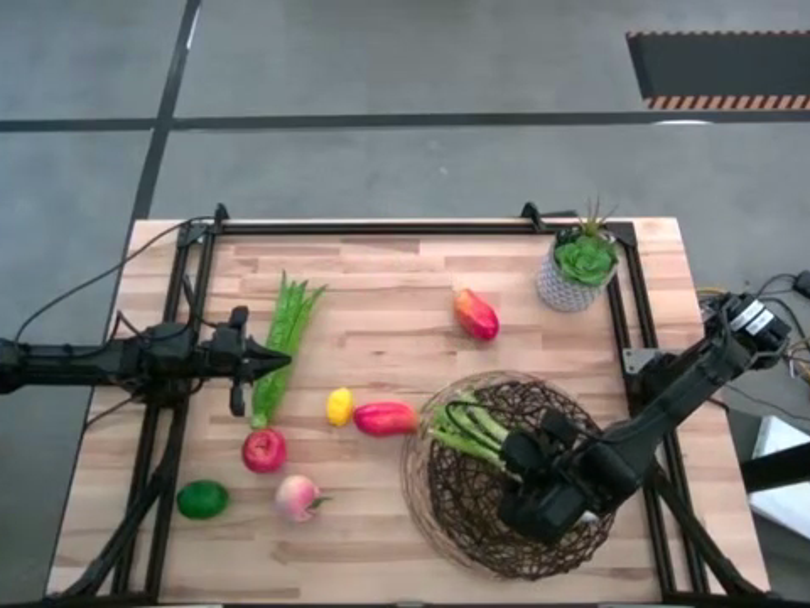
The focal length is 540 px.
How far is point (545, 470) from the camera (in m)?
0.732
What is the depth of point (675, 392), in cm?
63.5
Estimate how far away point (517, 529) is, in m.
0.739
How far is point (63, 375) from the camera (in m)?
0.889
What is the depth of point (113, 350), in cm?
86.3
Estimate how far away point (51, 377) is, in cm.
88.3
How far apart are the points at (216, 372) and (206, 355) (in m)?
0.033
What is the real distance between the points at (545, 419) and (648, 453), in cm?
20.0
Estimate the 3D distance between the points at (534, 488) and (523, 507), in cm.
3.5
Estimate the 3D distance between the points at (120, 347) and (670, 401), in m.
0.804
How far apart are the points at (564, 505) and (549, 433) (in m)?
0.185
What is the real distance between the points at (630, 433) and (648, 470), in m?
0.045
